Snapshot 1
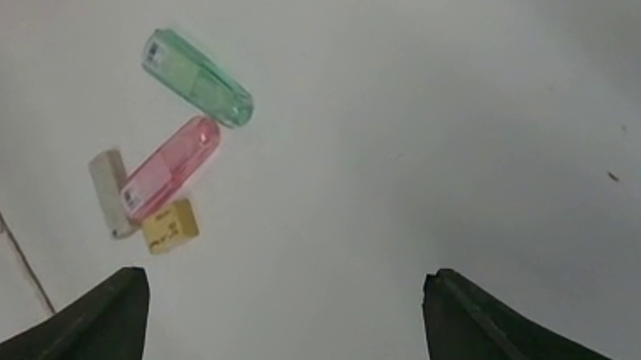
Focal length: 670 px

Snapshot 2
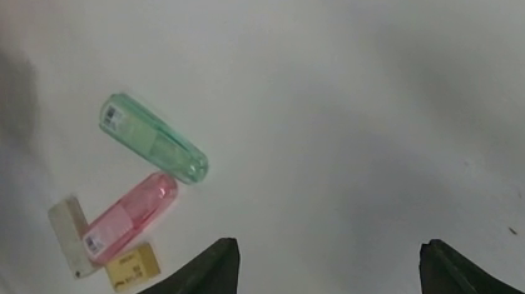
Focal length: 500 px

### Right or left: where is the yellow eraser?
Left

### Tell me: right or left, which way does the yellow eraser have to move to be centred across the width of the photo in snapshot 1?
Right

